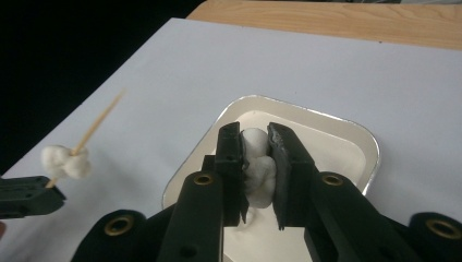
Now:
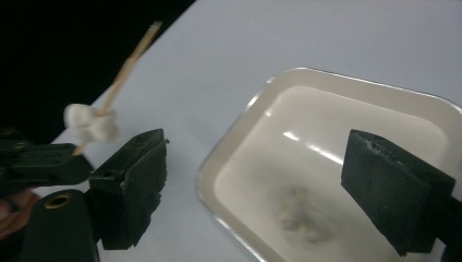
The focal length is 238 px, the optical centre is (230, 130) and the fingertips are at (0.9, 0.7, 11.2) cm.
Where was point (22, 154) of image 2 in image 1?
out of view
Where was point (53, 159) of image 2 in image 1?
[25, 193]
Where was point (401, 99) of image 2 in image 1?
[329, 124]
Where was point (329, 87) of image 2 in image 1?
[276, 112]
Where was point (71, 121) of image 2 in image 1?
[47, 162]
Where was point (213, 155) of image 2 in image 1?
[176, 175]
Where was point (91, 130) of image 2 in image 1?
[66, 168]
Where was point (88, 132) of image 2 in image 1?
[63, 170]
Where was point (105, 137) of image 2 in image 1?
[78, 174]
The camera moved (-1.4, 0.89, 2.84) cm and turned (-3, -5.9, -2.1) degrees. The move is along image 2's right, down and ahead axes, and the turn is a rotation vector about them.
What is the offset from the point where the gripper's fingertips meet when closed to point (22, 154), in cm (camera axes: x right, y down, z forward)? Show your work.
In image 1: out of view, so can't triangulate
Depth ~ 15.3 cm
Right of the camera ~ -13.6 cm
Down from the camera ~ 1.5 cm
From the fingertips = (right, down, depth) - fingertips = (-13.6, 1.5, 15.3) - (0.9, 0.7, 11.2) = (-14.5, 0.8, 4.1) cm
Is that point where the fingertips would close? no
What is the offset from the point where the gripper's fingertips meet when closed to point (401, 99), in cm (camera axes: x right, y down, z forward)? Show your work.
In image 1: (329, 124)
Lens distortion: small
With the camera's turn undone = (329, 124) rotated by (3, 5.9, 2.1) degrees = (360, 115)
Disparity in x = 360 - 401 = -41 px
Pixels from centre = 360 - 230 = 130 px
Depth = (focal length * move right - pixels from centre * move ahead) / disparity = (238 * (-1.4) - 130 * 2.84) / (-41) = (-333.2 - 369.2) / (-41) = -702.4 / (-41) = 17.1 cm
Right of the camera = (x - centre x) * depth / focal length = (401 - 230) * 17.1 / 238 = 12.3 cm
Down from the camera = (y - centre y) * depth / focal length = (99 - 130) * 17.1 / 238 = -2.2 cm
From the fingertips = (right, down, depth) - fingertips = (12.3, -2.2, 17.1) - (0.9, 0.7, 11.2) = (11.4, -2.9, 5.9) cm
Is that point where the fingertips would close? no
